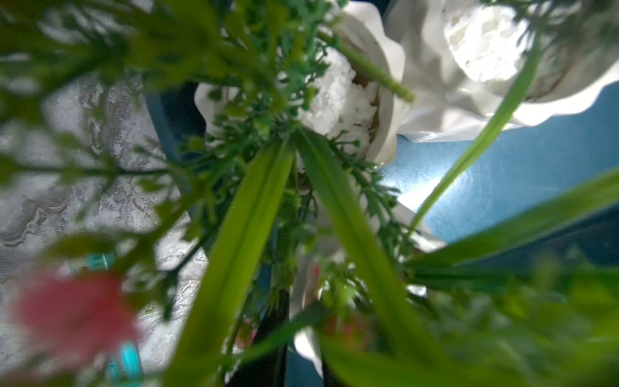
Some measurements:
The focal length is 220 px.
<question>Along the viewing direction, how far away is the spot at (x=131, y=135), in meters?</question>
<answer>about 0.171 m</answer>
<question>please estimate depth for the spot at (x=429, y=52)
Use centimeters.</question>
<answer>about 9.6 cm</answer>
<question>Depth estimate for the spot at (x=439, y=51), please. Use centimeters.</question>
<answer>about 9.4 cm</answer>
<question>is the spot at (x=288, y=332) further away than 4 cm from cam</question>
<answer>yes</answer>
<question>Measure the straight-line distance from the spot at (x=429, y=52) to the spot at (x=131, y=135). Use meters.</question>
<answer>about 0.208 m</answer>
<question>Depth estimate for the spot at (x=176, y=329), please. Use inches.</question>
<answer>about 7.8 in</answer>
